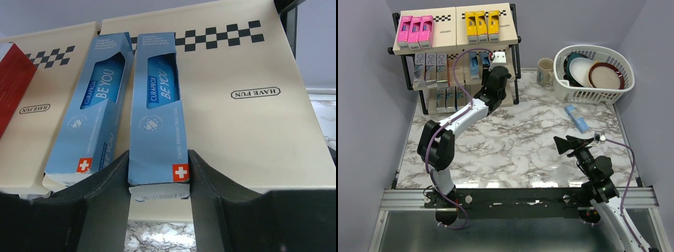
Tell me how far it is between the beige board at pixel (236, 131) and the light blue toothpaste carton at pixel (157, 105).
6.8 cm
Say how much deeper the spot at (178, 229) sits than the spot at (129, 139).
17.0 cm
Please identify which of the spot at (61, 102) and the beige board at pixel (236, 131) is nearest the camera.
The beige board at pixel (236, 131)
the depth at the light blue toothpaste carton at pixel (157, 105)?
15.5 cm
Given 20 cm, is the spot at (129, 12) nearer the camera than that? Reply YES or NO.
NO
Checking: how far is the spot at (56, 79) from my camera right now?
25.0 cm
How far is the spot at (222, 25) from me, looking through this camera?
24.3 cm
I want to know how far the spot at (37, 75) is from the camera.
26.5 cm
